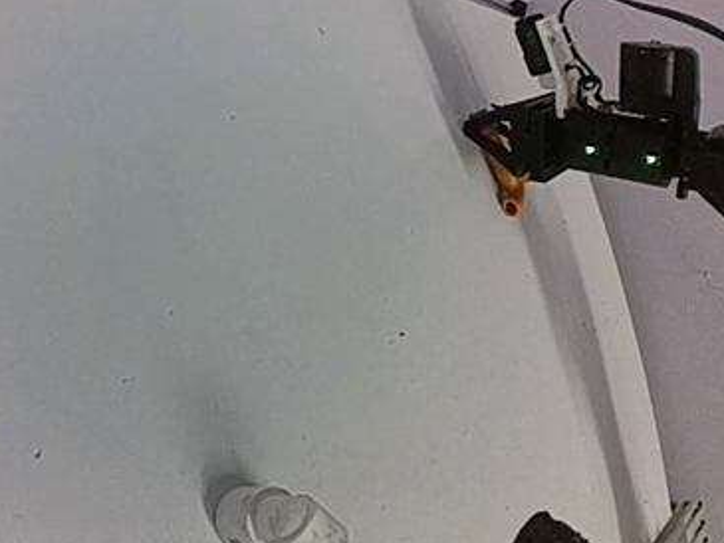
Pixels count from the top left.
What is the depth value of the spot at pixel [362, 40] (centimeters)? 57.4
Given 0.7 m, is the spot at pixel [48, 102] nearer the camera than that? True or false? true
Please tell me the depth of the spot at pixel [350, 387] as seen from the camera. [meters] 0.449
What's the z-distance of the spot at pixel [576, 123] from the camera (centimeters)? 57.6
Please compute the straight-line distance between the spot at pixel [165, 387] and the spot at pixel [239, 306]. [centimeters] 7.3
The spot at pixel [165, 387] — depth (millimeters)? 350
